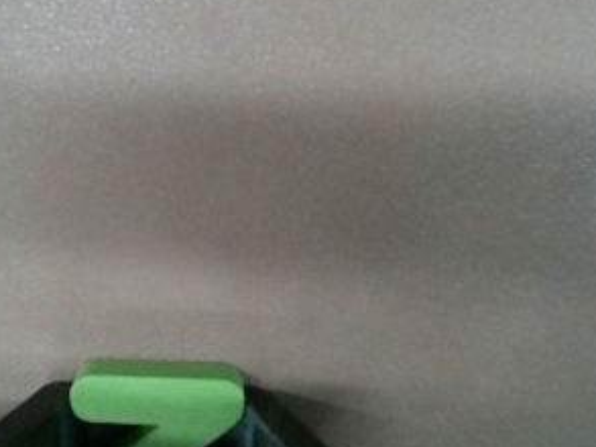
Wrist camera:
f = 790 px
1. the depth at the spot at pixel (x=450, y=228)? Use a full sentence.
Relative to the camera, the spot at pixel (x=450, y=228) sits at a depth of 15.0 centimetres.
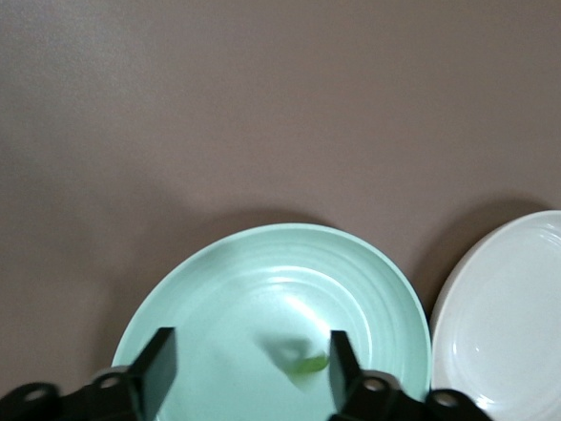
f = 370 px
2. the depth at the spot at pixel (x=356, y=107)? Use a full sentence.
Relative to the camera, the spot at pixel (x=356, y=107) sits at a depth of 24.5 centimetres.
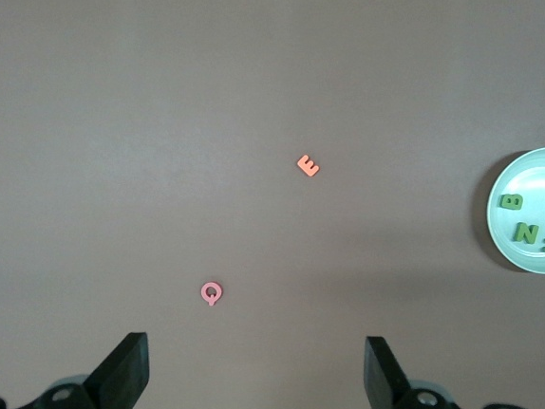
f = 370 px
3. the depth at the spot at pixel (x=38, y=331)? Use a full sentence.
Relative to the camera, the spot at pixel (x=38, y=331) sits at a depth of 61.3 centimetres.
